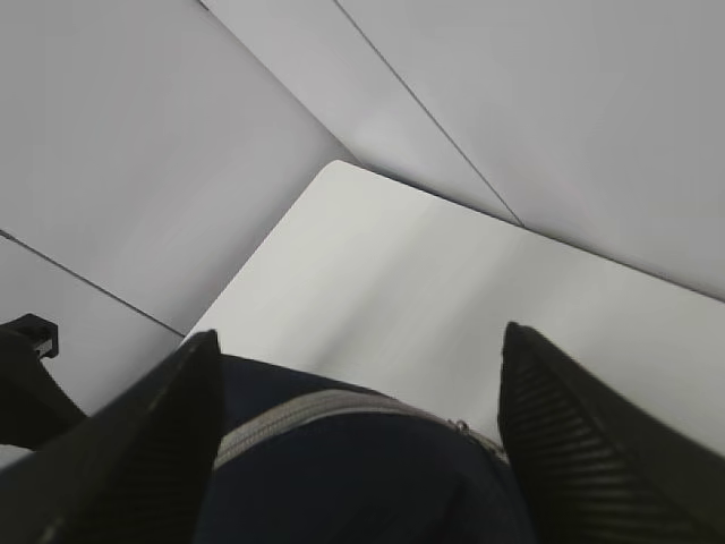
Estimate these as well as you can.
1. Find the distance between the spot at pixel (546, 115) and the spot at pixel (192, 387). Report lengths in meters.
0.225 m
2. Find the distance between the spot at pixel (482, 31) and the spot at pixel (445, 73). Report lengths in meters.
0.065 m
3. Find the distance between the spot at pixel (48, 448) and the spot at pixel (599, 211). Report lengths in meters.
0.308 m
4. Check if the spot at pixel (482, 31) is closer to camera than the spot at pixel (586, 450). Return a boolean.
false
5. What's the depth of the spot at pixel (192, 387) in this frame? Report lengths in meters.
0.099 m
